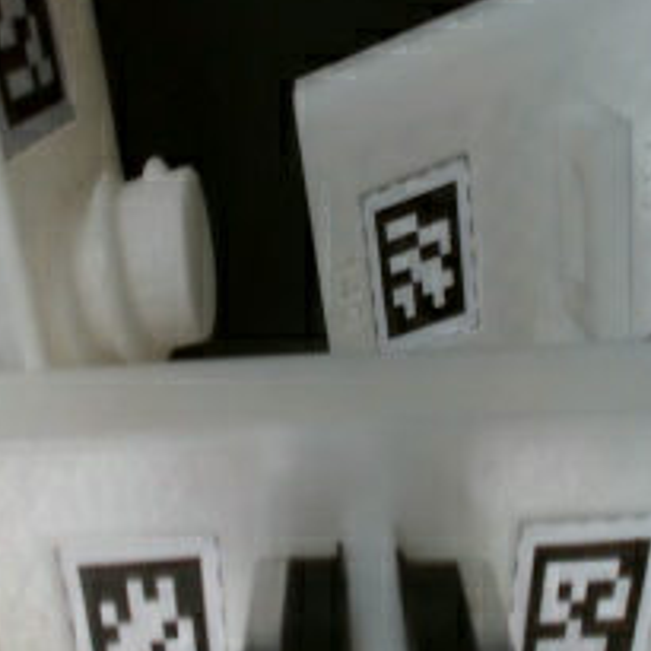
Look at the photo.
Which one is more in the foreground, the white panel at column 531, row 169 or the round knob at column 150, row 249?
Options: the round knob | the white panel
the round knob

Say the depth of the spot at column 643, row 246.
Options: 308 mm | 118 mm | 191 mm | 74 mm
118 mm

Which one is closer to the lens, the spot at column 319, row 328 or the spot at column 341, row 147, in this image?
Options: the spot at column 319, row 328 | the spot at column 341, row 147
the spot at column 341, row 147

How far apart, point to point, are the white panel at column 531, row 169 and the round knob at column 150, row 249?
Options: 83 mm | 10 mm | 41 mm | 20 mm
83 mm

